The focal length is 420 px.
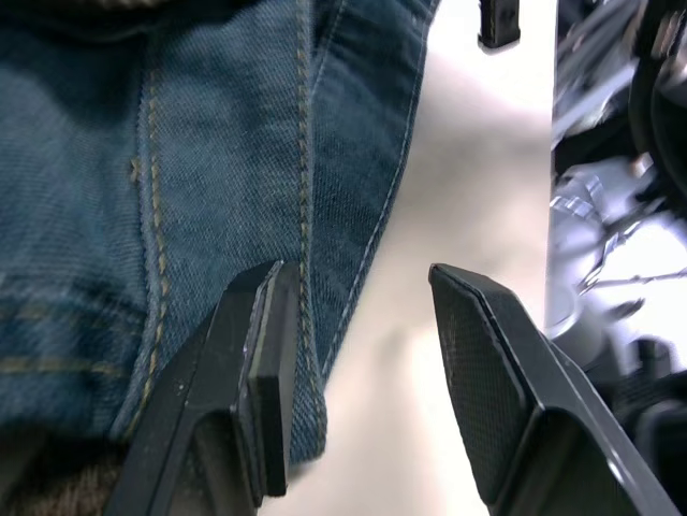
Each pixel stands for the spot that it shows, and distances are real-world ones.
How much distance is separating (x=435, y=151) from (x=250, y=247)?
10.9 cm

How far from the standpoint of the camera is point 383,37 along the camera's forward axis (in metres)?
0.17

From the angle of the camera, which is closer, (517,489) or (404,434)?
(517,489)

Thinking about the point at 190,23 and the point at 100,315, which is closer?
the point at 100,315

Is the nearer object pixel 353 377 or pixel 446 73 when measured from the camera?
pixel 353 377

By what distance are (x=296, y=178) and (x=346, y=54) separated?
8.0 cm

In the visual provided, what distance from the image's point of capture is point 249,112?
0.11m

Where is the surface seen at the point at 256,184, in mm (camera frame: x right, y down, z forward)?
(-21, -19, 107)

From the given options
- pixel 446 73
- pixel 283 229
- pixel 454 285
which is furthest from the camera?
pixel 446 73

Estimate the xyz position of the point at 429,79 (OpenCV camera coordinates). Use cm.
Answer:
(4.2, -8.4, 19.8)

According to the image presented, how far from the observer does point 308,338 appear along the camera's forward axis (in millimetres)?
102

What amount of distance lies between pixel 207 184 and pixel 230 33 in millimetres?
50

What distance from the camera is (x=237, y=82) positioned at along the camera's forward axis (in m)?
0.12

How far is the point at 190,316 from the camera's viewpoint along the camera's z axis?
85 mm

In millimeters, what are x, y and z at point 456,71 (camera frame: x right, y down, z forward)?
(59, -94, 212)

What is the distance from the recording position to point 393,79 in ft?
0.56

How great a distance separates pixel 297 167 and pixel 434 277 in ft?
0.15

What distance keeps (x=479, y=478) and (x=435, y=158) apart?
0.435 ft

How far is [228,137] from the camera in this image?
0.11 metres

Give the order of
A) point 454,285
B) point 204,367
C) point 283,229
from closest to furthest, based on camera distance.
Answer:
1. point 204,367
2. point 454,285
3. point 283,229

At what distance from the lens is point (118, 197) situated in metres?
0.10

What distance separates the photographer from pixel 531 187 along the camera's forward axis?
7.79 inches

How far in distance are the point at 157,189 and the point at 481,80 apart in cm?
18.5
